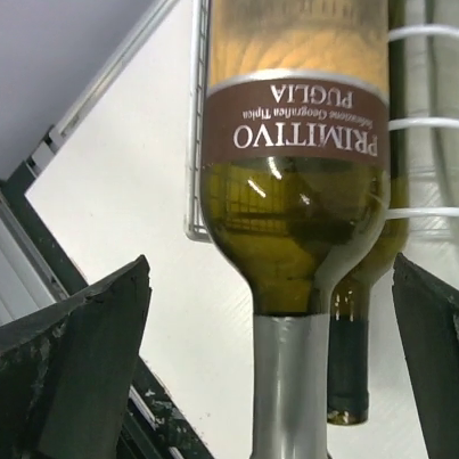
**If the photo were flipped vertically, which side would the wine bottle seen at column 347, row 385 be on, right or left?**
right

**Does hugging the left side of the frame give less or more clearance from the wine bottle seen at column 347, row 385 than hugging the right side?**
more

